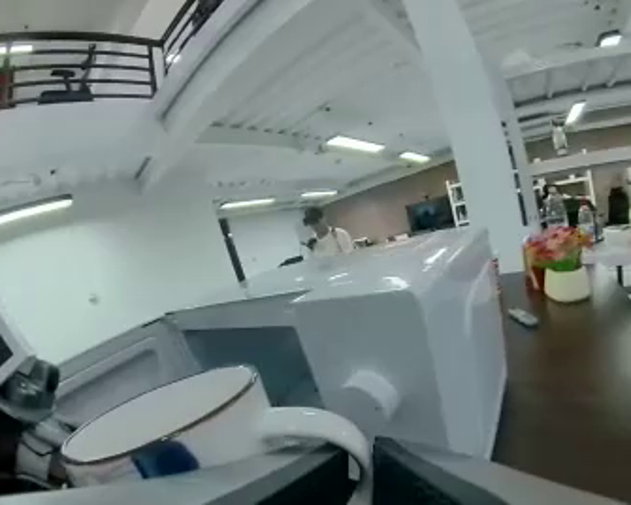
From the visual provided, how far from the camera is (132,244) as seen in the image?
10.651ft

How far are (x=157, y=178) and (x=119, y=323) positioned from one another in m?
1.671

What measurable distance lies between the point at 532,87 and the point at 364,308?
1590 mm

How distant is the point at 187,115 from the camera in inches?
87.76

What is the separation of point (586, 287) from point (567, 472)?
0.547 metres

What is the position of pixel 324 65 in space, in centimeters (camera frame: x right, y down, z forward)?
(3.5, -163.0, 234.8)

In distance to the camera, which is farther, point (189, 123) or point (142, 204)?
point (142, 204)

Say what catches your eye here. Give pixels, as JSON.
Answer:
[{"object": "handle", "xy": [360, 447]}, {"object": "cup", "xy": [161, 426]}]

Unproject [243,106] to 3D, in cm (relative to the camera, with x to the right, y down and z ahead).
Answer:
(-71.6, -143.1, 275.0)

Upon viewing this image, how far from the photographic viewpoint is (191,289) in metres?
3.634

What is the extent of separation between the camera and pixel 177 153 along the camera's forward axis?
2.785m

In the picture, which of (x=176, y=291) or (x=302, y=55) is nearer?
(x=302, y=55)

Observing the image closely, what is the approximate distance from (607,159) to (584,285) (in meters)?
0.677

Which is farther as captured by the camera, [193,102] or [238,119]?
[238,119]

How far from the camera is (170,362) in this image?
1.327ft

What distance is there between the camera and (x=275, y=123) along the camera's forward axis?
3325 mm

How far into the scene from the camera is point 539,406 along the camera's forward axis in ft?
0.874

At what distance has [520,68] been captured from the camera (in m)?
0.888
